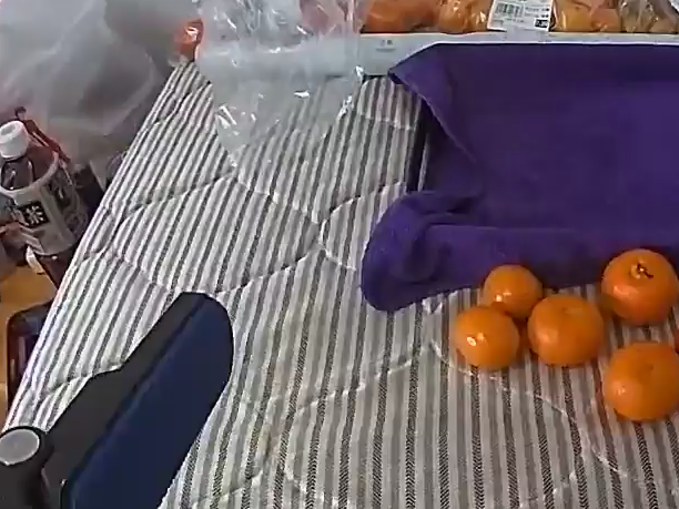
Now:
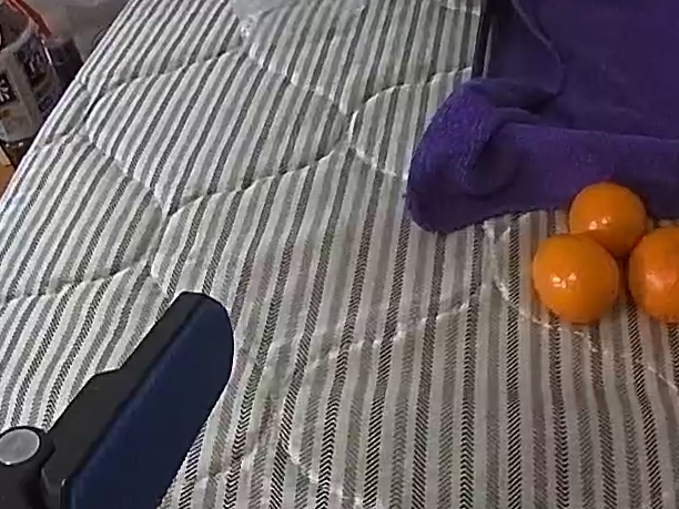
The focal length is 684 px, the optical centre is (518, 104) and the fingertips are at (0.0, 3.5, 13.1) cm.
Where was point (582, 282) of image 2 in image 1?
[488, 340]
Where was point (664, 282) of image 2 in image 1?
[550, 336]
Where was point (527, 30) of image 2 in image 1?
[453, 145]
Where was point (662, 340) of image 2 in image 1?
[557, 380]
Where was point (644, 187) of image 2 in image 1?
[542, 266]
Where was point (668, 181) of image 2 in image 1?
[563, 259]
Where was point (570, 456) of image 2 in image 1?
[484, 465]
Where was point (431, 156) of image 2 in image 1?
[376, 253]
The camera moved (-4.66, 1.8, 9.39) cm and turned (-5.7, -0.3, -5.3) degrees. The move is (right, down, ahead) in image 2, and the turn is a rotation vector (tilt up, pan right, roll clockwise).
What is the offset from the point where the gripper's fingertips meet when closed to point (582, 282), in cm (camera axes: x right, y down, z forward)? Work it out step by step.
Match in image 1: (488, 340)
Lens distortion: small
Without the rotation = (488, 340) rotated by (5.7, 0.3, 5.3) degrees = (474, 263)
Shift in x = 474 − 582 = -108 px
Pixels from centre = 474 − 518 = -44 px
Depth = (focal length × move right − pixels from centre × move ahead) ÷ shift = (684 × (-4.66) − (-44) × 9.39) ÷ (-108) = (-3187.44 − (-413.16)) ÷ (-108) = -2774.28 ÷ (-108) = 25.7 cm
Right of the camera ≈ 2.5 cm
Down from the camera ≈ 6.9 cm
Offset = (right, down, depth) − fingertips = (2.5, 6.9, 25.7) − (0.0, 3.5, 13.1) = (2.5, 3.4, 12.6) cm
Between the fingers? no
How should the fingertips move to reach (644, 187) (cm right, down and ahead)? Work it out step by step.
Match in image 1: (542, 266)
Lens distortion: small
Without the rotation = (542, 266) rotated by (5.7, 0.3, 5.3) degrees = (533, 197)
Shift in x = 533 − 644 = -111 px
Pixels from centre = 533 − 518 = 15 px
Depth = (focal length × move right − pixels from centre × move ahead) ÷ shift = (684 × (-4.66) − 15 × 9.39) ÷ (-111) = (-3187.44 − 140.85) ÷ (-111) = -3328.29 ÷ (-111) = 30.0 cm
Right of the camera = (x − centre x) × depth ÷ focal length = (644 − 518) × 30.0 ÷ 684 = 5.5 cm
Down from the camera = (y − centre y) × depth ÷ focal length = (187 − 104) × 30.0 ÷ 684 = 3.6 cm
Offset = (right, down, depth) − fingertips = (5.5, 3.6, 30.0) − (0.0, 3.5, 13.1) = (5.5, 0.1, 16.9) cm
Between the fingers? no
